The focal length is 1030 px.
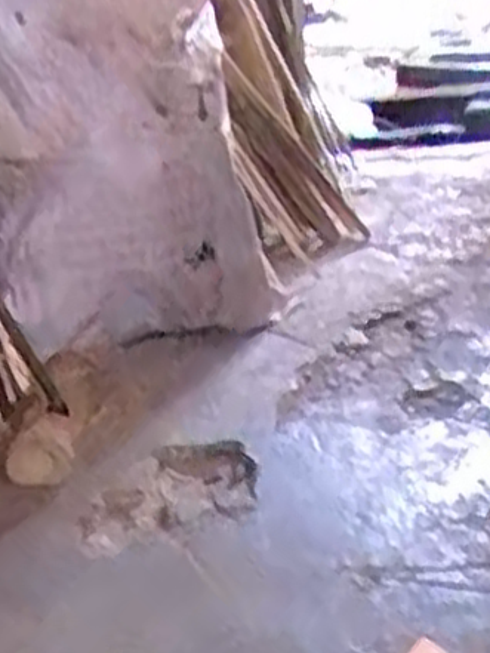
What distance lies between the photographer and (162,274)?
4.978ft

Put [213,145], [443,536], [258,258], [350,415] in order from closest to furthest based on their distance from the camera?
[443,536] < [350,415] < [213,145] < [258,258]

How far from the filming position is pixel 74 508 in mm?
1108

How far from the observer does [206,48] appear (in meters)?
1.49

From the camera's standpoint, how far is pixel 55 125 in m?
1.37

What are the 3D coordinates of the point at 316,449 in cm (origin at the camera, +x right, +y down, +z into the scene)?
(8.4, 14.6, 120.7)

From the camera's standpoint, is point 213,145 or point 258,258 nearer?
point 213,145

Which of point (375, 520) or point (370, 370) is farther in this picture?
point (370, 370)

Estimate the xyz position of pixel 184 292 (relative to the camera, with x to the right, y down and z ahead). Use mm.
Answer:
(-89, -47, 1543)

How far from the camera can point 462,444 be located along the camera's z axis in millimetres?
1178

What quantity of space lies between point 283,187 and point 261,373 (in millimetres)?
724

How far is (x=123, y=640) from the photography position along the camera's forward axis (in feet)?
2.87

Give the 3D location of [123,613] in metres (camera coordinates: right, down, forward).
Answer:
(-0.111, 0.262, 0.915)

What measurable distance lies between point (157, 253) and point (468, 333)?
0.48 metres

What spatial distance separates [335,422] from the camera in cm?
125.7

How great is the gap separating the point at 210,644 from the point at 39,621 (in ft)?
0.58

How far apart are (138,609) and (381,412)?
18.84 inches

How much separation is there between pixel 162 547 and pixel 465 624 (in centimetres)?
32.3

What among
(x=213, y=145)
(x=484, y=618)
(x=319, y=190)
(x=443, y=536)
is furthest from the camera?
(x=319, y=190)

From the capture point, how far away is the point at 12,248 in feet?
4.74

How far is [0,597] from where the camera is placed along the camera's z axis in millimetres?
983

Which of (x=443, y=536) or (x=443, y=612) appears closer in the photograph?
(x=443, y=612)

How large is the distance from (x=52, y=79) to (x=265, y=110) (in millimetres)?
840
